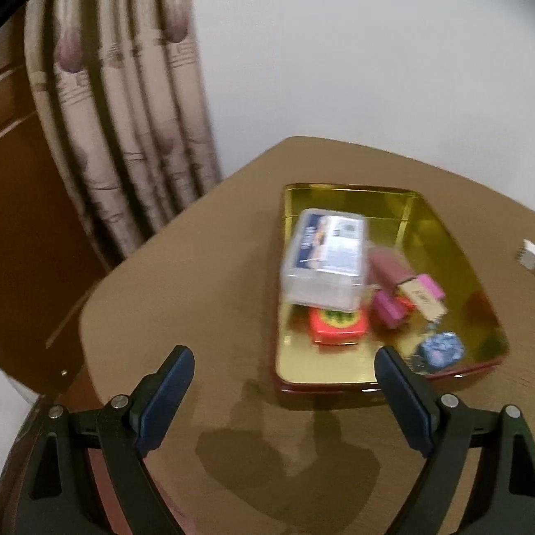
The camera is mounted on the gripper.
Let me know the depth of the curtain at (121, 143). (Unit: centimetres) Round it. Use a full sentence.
The estimated depth of the curtain at (121, 143) from the camera is 48 cm.
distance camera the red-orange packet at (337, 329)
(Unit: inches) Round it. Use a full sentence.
The depth of the red-orange packet at (337, 329) is 7 in.
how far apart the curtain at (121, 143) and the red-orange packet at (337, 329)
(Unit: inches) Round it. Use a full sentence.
distance from the curtain at (121, 143) to the red-orange packet at (337, 329) is roughly 26 in
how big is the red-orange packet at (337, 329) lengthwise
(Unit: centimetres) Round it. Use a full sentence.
The estimate for the length of the red-orange packet at (337, 329) is 5 cm.
